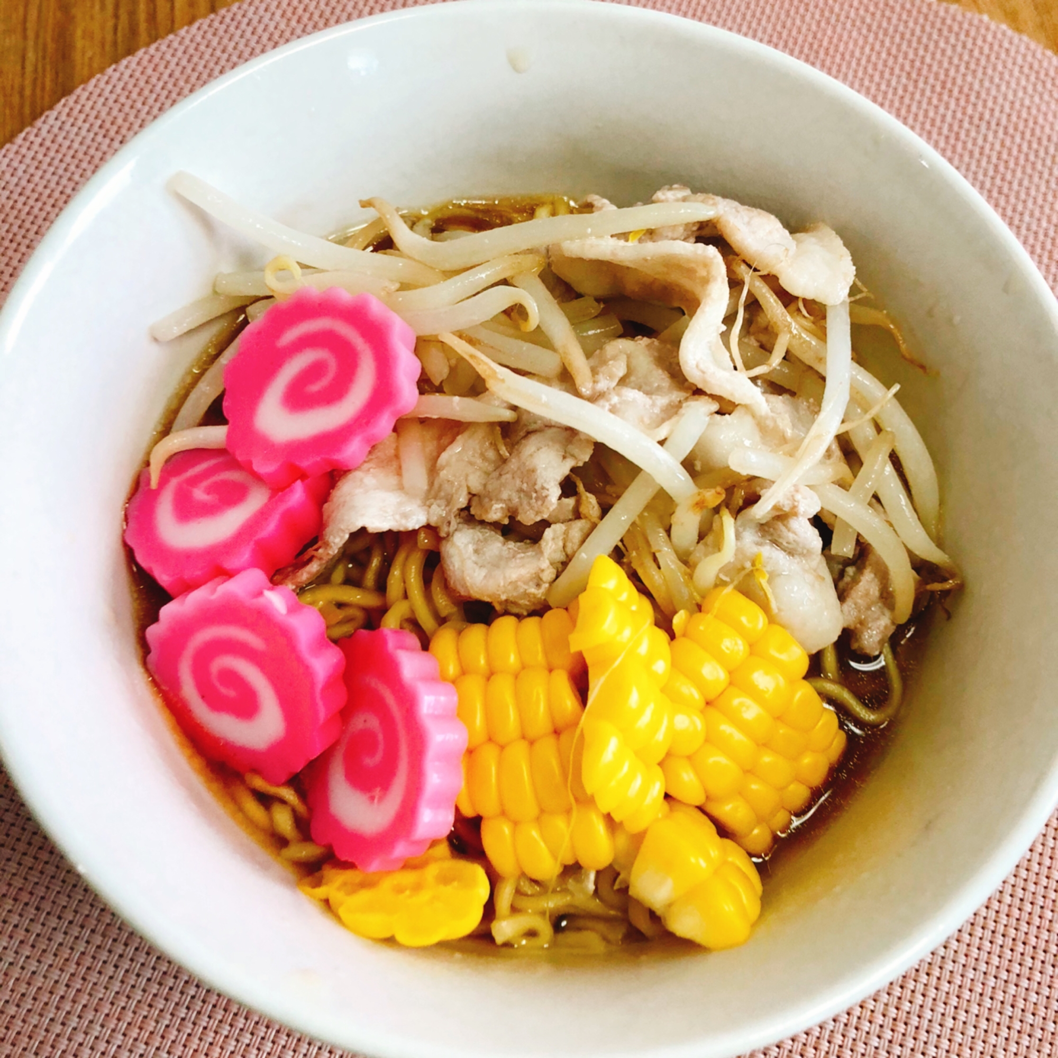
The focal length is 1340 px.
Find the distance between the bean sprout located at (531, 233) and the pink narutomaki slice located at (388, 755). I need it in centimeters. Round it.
10
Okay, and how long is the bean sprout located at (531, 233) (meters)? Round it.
0.06
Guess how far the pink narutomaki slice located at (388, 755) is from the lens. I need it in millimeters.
235
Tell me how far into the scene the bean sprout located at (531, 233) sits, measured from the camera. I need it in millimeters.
255
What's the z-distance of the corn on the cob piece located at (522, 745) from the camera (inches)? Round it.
9
